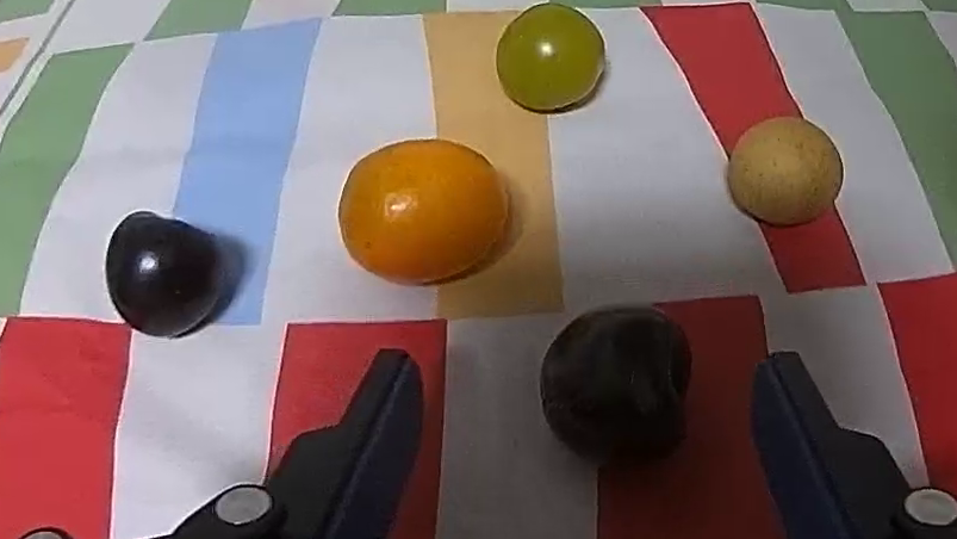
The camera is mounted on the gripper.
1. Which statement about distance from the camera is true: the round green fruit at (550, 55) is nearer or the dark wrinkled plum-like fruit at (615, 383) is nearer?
The dark wrinkled plum-like fruit is nearer.
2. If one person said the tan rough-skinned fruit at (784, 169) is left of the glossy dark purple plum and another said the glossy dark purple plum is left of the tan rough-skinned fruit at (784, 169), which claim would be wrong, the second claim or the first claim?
The first claim.
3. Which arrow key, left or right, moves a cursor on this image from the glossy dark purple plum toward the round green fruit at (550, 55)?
Right.
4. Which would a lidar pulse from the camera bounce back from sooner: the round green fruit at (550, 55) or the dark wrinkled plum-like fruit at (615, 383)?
The dark wrinkled plum-like fruit.
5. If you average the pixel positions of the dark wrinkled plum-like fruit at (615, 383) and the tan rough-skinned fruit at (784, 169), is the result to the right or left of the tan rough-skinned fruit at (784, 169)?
Left.
